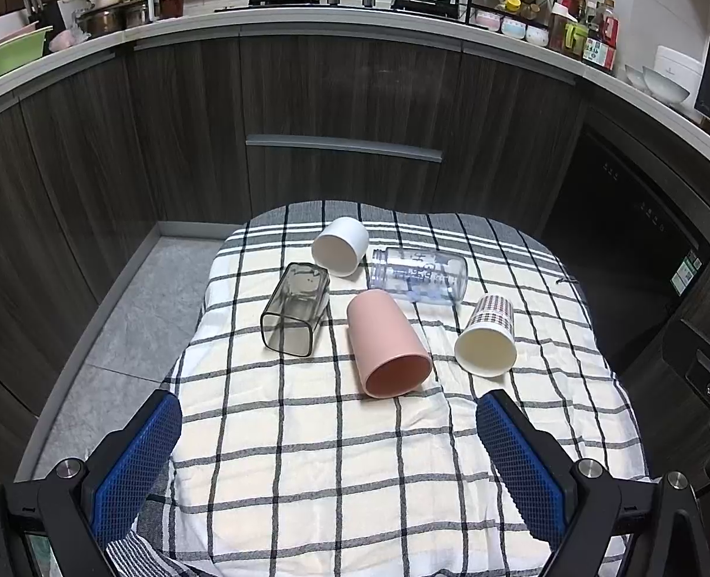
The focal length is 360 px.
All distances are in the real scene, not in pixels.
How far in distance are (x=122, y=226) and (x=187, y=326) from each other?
15.79 inches

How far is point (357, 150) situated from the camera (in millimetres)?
1010

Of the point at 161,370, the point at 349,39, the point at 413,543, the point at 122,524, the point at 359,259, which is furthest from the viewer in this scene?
the point at 161,370

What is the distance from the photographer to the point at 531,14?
2.941 feet

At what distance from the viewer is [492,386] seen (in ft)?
1.316

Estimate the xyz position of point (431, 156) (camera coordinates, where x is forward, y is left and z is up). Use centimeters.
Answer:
(100.8, -23.1, 38.9)

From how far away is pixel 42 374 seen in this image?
63.7 cm

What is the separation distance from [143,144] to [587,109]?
139.6 centimetres

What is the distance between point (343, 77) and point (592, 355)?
86.7 cm

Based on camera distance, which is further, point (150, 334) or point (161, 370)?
point (150, 334)

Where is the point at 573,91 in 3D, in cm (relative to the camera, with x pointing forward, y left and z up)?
(79.9, -65.1, 57.0)

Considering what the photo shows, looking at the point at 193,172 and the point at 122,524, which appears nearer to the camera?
the point at 122,524

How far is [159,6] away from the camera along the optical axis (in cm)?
94.0

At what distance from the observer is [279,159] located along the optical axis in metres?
1.040

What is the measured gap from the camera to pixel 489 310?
405mm

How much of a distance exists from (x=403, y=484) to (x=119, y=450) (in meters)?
0.300

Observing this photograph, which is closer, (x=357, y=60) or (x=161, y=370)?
(x=357, y=60)

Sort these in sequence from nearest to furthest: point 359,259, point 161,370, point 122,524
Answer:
point 122,524, point 359,259, point 161,370

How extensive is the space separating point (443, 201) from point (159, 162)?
954 millimetres

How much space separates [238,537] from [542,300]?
1.683 ft

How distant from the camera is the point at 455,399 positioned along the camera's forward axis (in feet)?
1.248

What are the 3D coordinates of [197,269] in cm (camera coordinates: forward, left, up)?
(118.3, 55.1, 6.7)

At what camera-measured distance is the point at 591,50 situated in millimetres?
732
